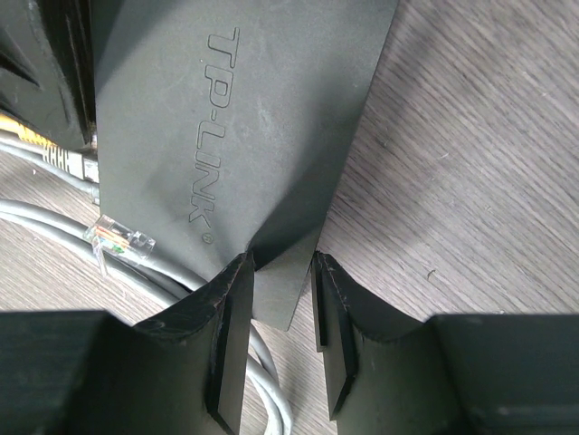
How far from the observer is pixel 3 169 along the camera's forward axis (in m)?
0.20

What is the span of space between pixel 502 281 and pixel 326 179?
0.304ft

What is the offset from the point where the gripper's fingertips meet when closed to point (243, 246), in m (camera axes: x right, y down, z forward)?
(-0.017, -0.005, 0.002)

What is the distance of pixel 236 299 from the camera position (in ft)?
0.32

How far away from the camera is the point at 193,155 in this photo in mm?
139

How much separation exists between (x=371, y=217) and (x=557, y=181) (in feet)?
0.23

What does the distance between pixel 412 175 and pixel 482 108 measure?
0.112 feet

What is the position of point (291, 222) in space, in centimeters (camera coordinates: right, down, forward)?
(0.0, 0.2, 14.0)

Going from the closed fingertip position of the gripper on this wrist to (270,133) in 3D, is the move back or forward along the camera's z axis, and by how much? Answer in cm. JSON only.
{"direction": "back", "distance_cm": 2.3}

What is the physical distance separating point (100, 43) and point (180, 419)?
0.424 ft

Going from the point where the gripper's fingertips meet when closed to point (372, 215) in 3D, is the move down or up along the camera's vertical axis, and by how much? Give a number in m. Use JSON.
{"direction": "up", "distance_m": 0.019}

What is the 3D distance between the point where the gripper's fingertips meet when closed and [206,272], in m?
0.04

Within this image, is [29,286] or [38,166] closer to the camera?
[38,166]

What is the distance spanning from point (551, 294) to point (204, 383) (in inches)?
6.01

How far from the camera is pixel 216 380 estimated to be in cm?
7.3

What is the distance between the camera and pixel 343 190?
0.503 ft

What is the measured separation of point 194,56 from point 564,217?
0.15 meters

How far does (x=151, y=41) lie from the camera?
0.12 metres

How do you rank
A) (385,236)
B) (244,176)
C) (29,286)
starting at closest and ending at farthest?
(244,176) < (385,236) < (29,286)

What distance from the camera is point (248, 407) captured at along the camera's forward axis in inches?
9.58

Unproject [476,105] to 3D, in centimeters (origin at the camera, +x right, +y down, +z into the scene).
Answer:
(6.6, -4.0, 12.5)

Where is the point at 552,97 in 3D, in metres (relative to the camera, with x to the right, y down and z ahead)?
(0.088, -0.040, 0.118)

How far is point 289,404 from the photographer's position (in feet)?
0.76

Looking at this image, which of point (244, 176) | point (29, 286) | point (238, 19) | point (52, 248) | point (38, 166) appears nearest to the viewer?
point (238, 19)

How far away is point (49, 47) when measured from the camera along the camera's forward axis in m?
0.11

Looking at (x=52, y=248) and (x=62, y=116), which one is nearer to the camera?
(x=62, y=116)

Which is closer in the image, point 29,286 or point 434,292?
point 434,292
